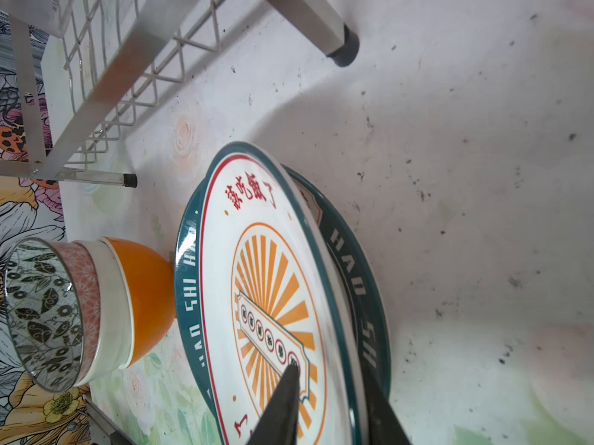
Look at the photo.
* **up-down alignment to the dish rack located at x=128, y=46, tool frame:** 10.6cm up
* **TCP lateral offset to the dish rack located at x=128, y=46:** 7.8cm to the left
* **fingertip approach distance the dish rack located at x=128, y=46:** 6.1cm
